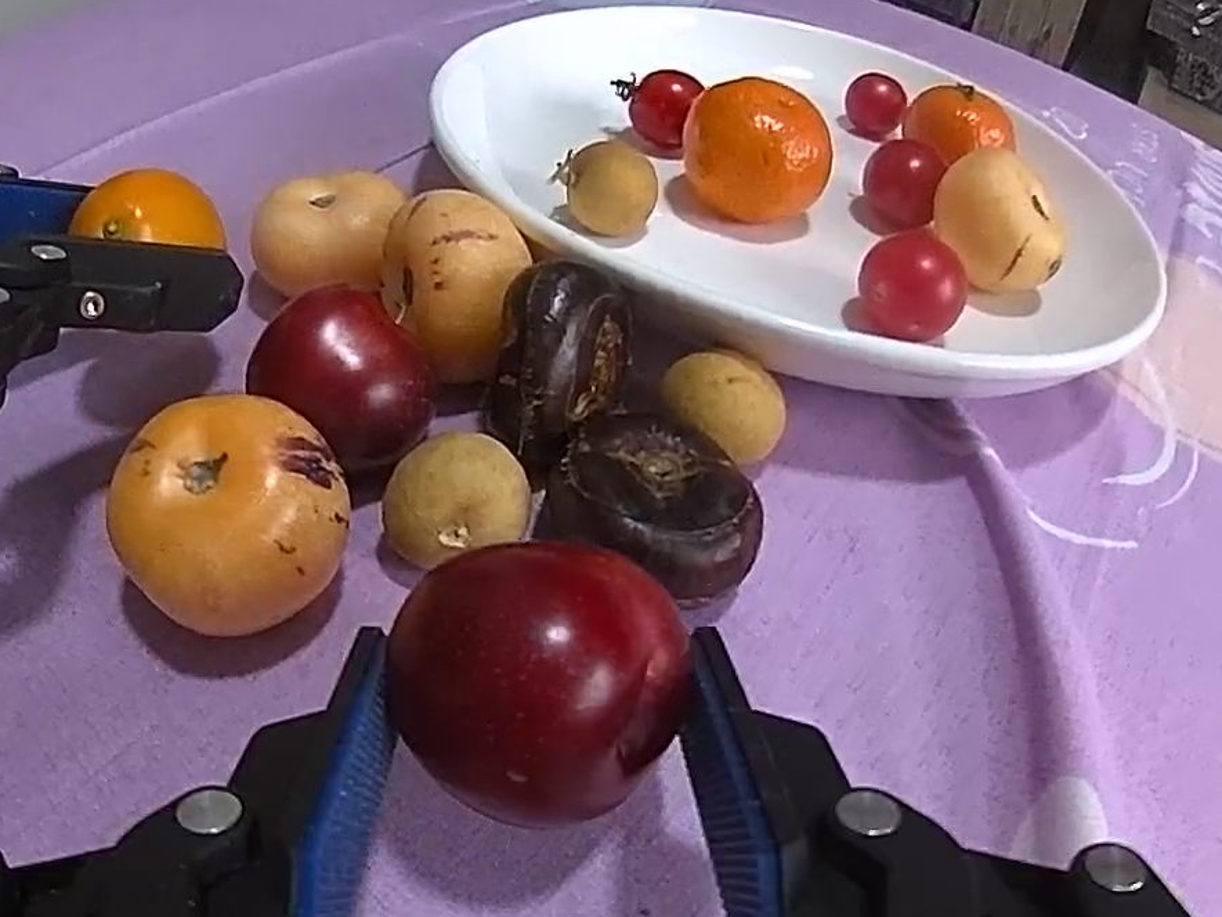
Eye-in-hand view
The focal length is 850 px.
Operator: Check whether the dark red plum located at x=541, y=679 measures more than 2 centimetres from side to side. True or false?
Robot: true
